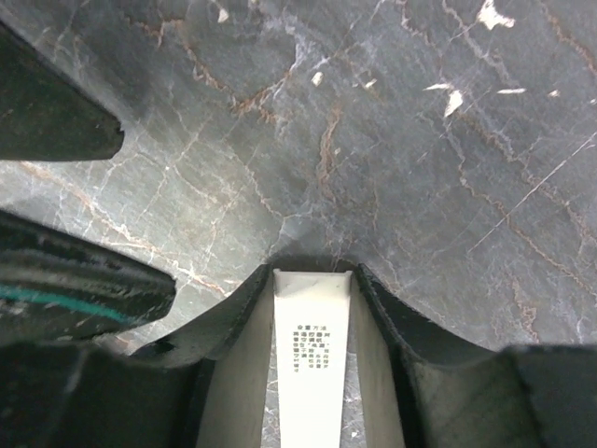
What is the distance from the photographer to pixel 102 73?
0.123 metres

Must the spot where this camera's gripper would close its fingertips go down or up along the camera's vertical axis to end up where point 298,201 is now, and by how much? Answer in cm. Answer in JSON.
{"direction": "up", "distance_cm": 2.5}

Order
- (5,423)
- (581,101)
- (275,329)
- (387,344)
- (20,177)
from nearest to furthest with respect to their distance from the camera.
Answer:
(5,423) < (387,344) < (581,101) < (20,177) < (275,329)

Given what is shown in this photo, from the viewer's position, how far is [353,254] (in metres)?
0.148

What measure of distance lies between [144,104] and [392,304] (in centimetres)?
9.5

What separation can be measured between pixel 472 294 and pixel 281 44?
114 millimetres

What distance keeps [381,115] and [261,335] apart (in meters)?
0.075

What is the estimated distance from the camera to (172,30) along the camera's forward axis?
11.7cm

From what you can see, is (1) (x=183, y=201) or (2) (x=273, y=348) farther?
(2) (x=273, y=348)

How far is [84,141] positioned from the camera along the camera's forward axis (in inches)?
4.49

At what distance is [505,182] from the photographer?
0.132 metres

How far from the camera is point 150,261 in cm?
15.4

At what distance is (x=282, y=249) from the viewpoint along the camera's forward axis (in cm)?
14.8

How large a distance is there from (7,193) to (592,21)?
0.192 meters

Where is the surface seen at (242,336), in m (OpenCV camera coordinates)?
(-0.012, 0.024, 0.085)

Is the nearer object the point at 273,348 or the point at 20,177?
the point at 20,177

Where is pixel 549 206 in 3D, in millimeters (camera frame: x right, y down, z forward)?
(87, -6, 135)

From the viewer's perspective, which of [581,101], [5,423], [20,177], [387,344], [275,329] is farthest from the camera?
[275,329]

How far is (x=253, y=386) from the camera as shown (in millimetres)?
83

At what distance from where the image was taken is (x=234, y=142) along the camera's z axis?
13.1cm

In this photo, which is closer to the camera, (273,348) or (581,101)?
(581,101)

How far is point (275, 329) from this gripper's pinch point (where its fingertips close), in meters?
0.033

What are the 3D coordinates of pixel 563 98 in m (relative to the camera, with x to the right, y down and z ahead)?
(0.081, -0.038, 0.119)

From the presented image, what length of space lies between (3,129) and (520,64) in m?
0.140

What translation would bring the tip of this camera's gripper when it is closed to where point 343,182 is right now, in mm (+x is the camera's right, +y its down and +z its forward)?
(10, -31, -14)

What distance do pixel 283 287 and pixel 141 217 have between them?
0.188ft

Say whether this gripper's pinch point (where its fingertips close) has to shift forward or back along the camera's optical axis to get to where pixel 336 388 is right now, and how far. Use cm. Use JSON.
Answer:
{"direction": "forward", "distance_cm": 2.7}
